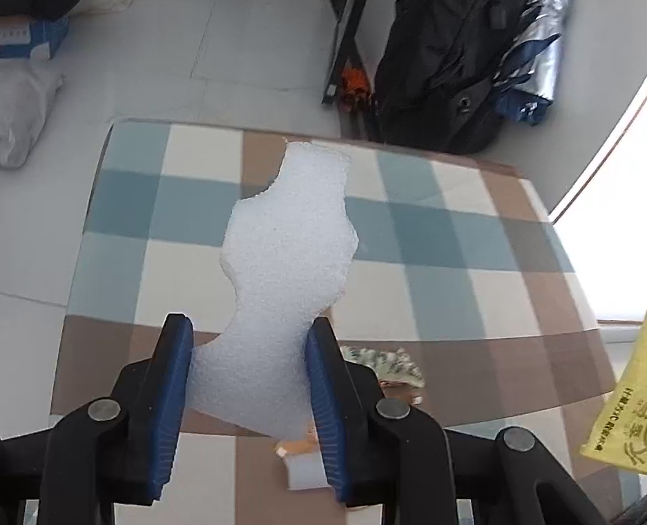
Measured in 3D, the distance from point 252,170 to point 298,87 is 0.99 metres.
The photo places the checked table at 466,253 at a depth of 0.35 metres.
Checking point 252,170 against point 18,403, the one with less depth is point 252,170.
